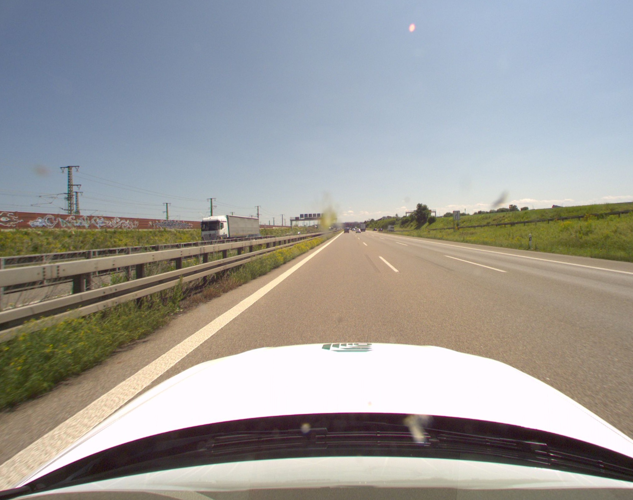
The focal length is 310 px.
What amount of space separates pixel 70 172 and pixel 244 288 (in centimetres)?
6306

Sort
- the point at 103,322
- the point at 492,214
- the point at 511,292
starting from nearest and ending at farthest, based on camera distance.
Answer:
1. the point at 103,322
2. the point at 511,292
3. the point at 492,214

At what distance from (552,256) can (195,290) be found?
16.7 m

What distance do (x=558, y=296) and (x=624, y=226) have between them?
73.6 feet

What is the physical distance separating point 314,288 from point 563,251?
16.6m

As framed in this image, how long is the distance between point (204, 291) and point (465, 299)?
6.15 m

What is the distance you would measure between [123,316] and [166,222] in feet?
224

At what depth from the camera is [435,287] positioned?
7.65 meters

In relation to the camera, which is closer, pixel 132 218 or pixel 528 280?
pixel 528 280

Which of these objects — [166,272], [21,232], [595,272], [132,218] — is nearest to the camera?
[166,272]

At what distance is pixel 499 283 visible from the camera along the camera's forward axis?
310 inches

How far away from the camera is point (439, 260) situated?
1375 cm

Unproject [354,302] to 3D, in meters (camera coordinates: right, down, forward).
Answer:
(0.81, 1.06, 6.35)

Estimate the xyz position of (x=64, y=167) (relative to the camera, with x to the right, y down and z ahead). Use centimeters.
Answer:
(-4261, -1402, 5511)

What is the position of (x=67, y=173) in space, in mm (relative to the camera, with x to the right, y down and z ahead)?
(-41903, -13050, 54943)

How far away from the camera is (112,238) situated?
47.8 m

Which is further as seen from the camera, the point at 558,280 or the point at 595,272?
the point at 595,272

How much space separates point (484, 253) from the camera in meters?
16.8

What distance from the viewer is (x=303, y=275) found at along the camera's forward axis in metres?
10.4

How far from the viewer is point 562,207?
4647 cm

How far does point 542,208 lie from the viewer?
54.0 m

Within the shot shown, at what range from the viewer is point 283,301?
21.7ft

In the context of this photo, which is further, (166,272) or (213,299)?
(213,299)
